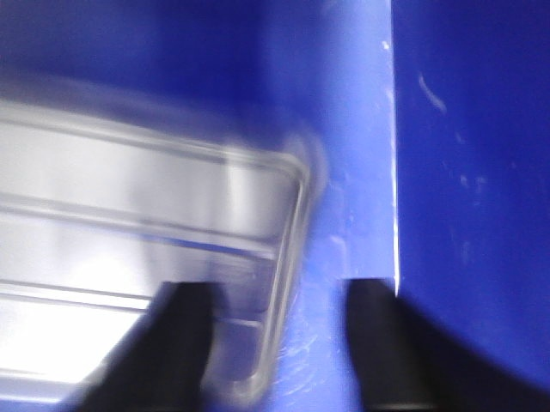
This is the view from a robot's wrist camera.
### Which one is less deep in the scene, the spot at [98, 397] or the spot at [50, 394]?
(A) the spot at [98, 397]
(B) the spot at [50, 394]
(A) the spot at [98, 397]

### Which one is less deep in the scene, the spot at [207, 280] or the spot at [298, 166]?
(A) the spot at [298, 166]
(B) the spot at [207, 280]
(B) the spot at [207, 280]

### Looking at this photo, what's the depth of the spot at [256, 94]?
(A) 128 centimeters
(B) 22 centimeters
(C) 39 centimeters
(D) 71 centimeters
(B) 22 centimeters

### The spot at [336, 282] — depth?
(A) 10 centimeters
(B) 39 centimeters
(C) 19 centimeters
(D) 77 centimeters
(C) 19 centimeters

### What's the range from the camera to the spot at [374, 231]?
(A) 40 centimeters
(B) 21 centimeters
(B) 21 centimeters

### Next, the distance between the spot at [298, 166] and the spot at [336, 282].
(A) 3 centimeters
(B) 2 centimeters
(C) 6 centimeters
(D) 10 centimeters
(C) 6 centimeters

